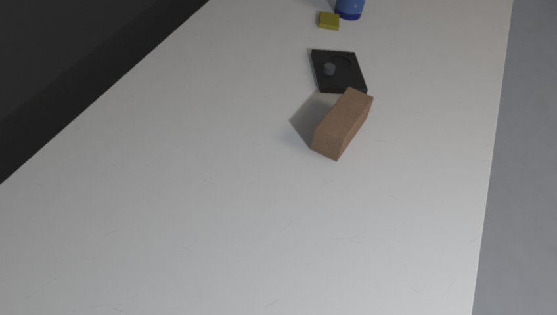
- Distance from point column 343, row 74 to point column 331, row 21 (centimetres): 18.6
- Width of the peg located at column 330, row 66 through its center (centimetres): 2.0
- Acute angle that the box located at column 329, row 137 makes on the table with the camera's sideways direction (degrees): 61
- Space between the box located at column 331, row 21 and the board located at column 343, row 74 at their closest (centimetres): 9.2
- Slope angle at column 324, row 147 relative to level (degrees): 90
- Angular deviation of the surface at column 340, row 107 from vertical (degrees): 90
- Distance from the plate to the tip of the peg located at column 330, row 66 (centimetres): 1.2
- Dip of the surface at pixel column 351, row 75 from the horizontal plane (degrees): 0
